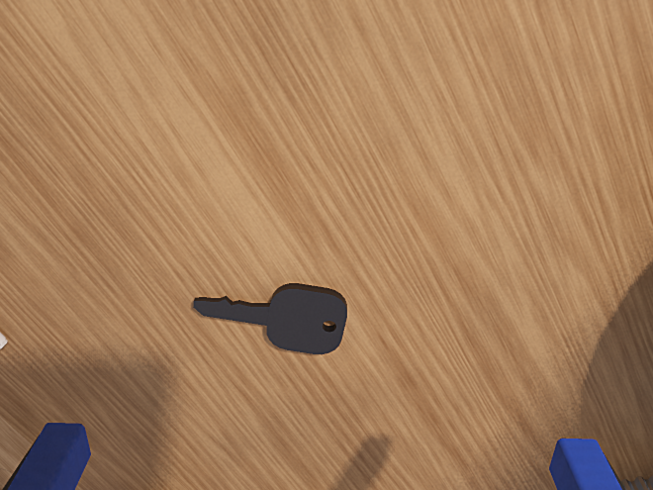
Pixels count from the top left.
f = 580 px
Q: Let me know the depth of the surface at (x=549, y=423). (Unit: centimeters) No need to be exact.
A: ~18 cm.
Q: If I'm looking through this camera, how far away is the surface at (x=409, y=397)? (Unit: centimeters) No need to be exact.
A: ~18 cm.
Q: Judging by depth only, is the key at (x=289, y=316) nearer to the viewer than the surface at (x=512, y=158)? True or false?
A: False.
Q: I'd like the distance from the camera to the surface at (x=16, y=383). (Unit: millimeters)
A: ~182 mm.
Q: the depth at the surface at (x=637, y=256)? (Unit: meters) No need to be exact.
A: ~0.15 m.
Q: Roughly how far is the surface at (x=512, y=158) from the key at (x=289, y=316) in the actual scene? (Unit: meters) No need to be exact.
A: ~0.07 m.
